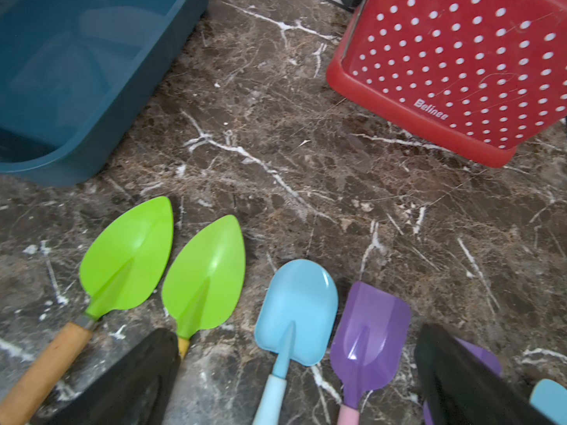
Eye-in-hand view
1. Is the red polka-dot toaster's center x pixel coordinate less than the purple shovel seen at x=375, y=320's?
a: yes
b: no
b
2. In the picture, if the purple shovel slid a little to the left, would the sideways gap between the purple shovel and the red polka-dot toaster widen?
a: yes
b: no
a
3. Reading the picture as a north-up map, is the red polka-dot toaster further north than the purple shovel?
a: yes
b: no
a
